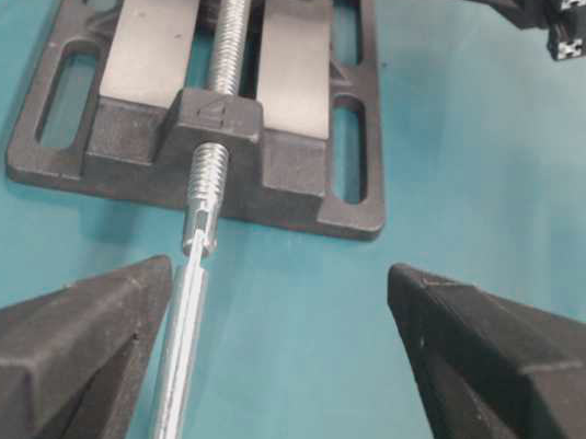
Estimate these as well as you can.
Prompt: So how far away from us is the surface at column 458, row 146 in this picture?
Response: 14.4in

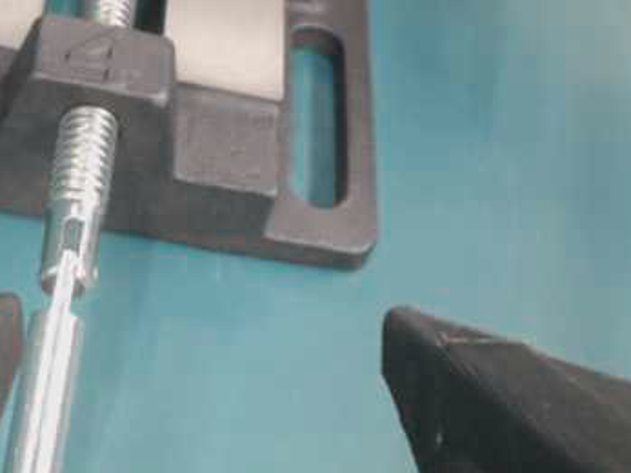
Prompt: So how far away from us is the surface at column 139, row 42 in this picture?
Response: 10.6in

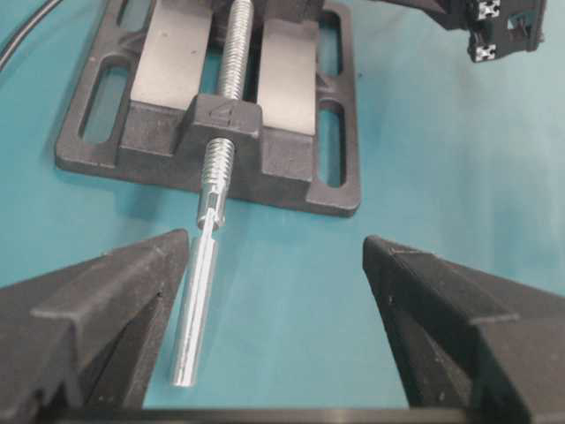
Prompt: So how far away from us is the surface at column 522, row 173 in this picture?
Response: 14.5in

